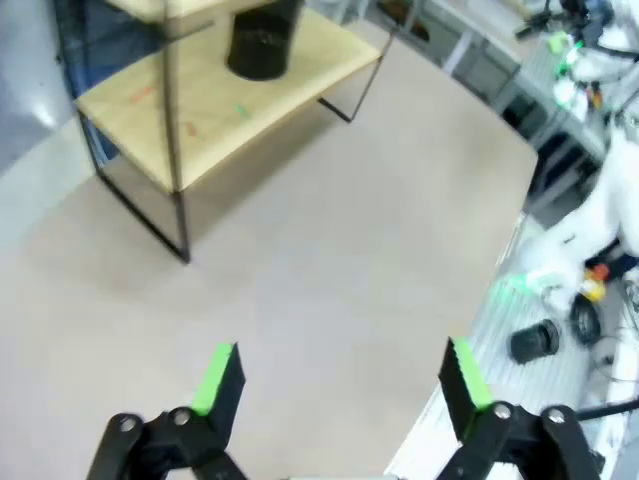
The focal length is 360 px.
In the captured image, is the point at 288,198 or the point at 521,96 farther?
the point at 521,96

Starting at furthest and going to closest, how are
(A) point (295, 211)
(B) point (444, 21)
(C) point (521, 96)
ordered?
(B) point (444, 21) → (C) point (521, 96) → (A) point (295, 211)

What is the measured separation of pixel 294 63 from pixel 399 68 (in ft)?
1.488

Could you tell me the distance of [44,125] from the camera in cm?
136.6

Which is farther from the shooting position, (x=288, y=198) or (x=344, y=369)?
(x=288, y=198)

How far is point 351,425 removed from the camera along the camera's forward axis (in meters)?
0.431

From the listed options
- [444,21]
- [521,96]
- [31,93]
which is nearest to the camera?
[31,93]

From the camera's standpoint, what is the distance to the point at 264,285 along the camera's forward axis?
479 millimetres

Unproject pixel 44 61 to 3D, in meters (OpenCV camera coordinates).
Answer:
(-1.670, -1.114, 1.520)

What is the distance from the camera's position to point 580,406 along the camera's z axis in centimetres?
70.3

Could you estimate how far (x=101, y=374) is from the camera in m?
0.367

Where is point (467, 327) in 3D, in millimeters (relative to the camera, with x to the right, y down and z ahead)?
(238, 132, 542)

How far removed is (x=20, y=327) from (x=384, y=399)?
50.4 centimetres

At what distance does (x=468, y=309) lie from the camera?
557 mm

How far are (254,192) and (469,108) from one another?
1.971ft

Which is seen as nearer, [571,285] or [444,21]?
[571,285]

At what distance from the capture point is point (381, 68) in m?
0.765

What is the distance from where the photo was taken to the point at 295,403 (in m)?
0.424

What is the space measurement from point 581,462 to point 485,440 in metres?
0.028

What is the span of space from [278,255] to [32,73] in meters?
2.155

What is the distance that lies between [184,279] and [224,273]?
0.178 feet

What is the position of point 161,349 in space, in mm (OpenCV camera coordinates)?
(-196, 128, 405)

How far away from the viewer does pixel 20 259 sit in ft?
1.257
